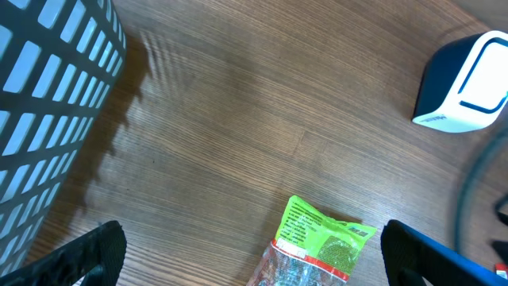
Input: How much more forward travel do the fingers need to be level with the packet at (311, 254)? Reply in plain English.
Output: Projected onto the approach axis, the distance from the fingertips to the packet at (311, 254) comes to 6.6in.
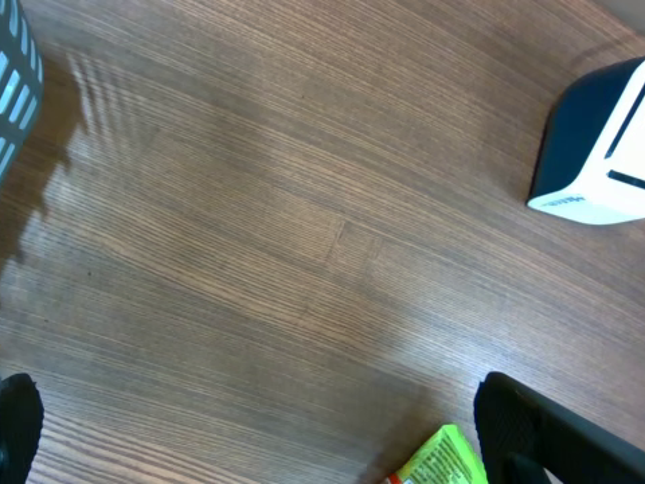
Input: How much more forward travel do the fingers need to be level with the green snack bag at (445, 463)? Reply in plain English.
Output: Projected onto the approach axis, the distance from the fingertips to the green snack bag at (445, 463) comes to 6.7in.
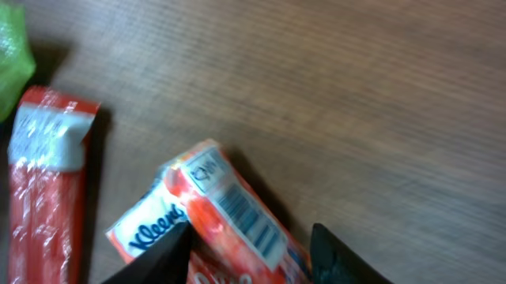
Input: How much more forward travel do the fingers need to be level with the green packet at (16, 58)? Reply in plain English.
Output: Projected onto the approach axis, the distance from the fingertips to the green packet at (16, 58) comes to 1.5in.
